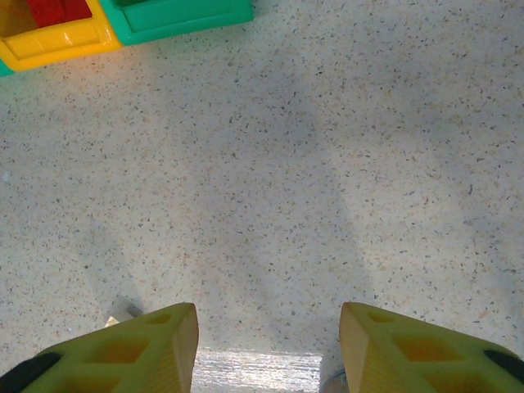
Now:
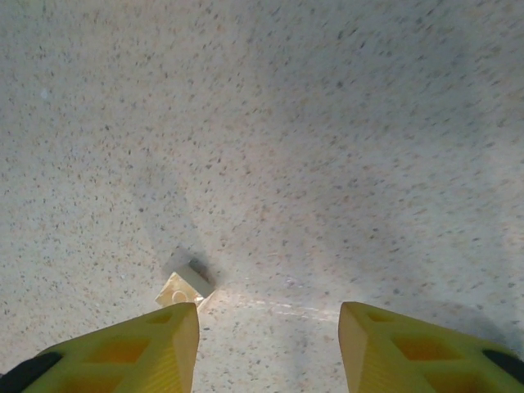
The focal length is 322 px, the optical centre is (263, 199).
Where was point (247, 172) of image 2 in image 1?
[170, 227]
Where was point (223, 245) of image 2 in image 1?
[154, 289]
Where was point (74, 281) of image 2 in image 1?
[24, 339]
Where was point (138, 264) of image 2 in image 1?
[83, 315]
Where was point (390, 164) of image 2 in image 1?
[276, 210]
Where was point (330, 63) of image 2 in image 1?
[225, 140]
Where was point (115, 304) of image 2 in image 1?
hidden
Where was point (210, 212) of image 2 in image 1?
[143, 262]
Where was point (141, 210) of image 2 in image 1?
[86, 266]
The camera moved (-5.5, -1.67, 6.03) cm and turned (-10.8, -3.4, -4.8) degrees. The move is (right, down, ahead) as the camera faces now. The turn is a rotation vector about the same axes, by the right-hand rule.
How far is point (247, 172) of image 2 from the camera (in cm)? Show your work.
In image 1: (170, 227)
Lens distortion: small
Without the rotation = (170, 227) rotated by (10.8, 3.4, 4.8) degrees = (191, 159)
Disparity in x = 191 - 247 = -56 px
Pixels from centre = 191 - 263 = -72 px
Depth = (focal length * move right - pixels from centre * move ahead) / disparity = (322 * (-5.5) - (-72) * 6.03) / (-56) = (-1771 - (-434.16)) / (-56) = -1336.84 / (-56) = 23.9 cm
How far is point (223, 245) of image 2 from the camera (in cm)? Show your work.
In image 1: (154, 289)
Lens distortion: small
Without the rotation = (154, 289) rotated by (10.8, 3.4, 4.8) degrees = (174, 217)
Disparity in x = 174 - 223 = -49 px
Pixels from centre = 174 - 263 = -89 px
Depth = (focal length * move right - pixels from centre * move ahead) / disparity = (322 * (-5.5) - (-89) * 6.03) / (-49) = (-1771 - (-536.67)) / (-49) = -1234.33 / (-49) = 25.2 cm
